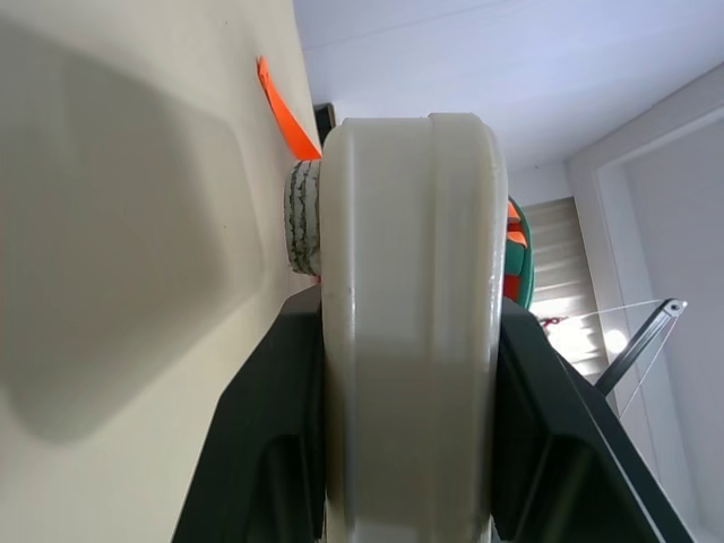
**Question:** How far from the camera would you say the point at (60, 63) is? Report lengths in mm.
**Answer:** 94 mm

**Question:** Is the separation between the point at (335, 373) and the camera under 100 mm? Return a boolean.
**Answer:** true

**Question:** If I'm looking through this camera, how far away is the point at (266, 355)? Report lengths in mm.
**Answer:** 65 mm

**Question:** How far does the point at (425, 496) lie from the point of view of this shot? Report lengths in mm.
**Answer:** 67 mm

